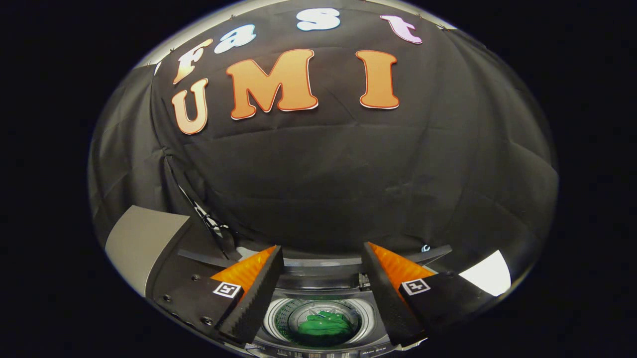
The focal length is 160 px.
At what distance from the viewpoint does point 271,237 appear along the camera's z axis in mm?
986

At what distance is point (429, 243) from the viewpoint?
3.028 feet

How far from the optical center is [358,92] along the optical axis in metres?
0.52

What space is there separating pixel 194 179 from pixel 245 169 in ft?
1.51

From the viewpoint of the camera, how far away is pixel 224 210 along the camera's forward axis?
913 millimetres

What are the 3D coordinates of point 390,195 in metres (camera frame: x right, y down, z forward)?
(0.341, 0.078, 0.759)

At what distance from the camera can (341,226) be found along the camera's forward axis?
872 millimetres

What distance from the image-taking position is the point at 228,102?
0.52 metres

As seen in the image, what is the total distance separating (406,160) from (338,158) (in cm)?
31.9

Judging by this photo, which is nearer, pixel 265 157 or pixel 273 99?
pixel 273 99

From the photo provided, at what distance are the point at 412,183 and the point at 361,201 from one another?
0.28 m

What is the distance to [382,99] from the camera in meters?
0.53

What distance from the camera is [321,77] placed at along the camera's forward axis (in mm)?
491

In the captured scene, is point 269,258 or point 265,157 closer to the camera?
point 269,258

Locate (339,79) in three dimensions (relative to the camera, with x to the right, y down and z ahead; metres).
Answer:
(0.063, -0.460, 0.495)

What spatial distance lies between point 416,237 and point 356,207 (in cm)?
60.6
